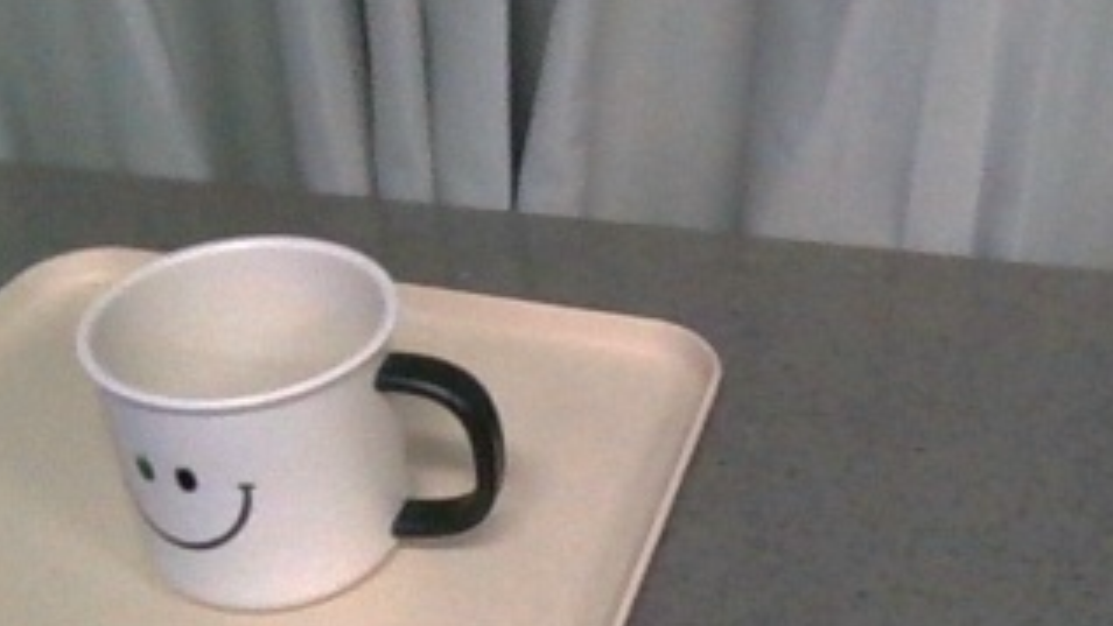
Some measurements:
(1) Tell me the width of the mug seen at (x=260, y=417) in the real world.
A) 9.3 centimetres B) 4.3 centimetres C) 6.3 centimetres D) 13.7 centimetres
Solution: A
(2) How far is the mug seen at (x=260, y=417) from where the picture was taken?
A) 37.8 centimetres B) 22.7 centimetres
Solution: A
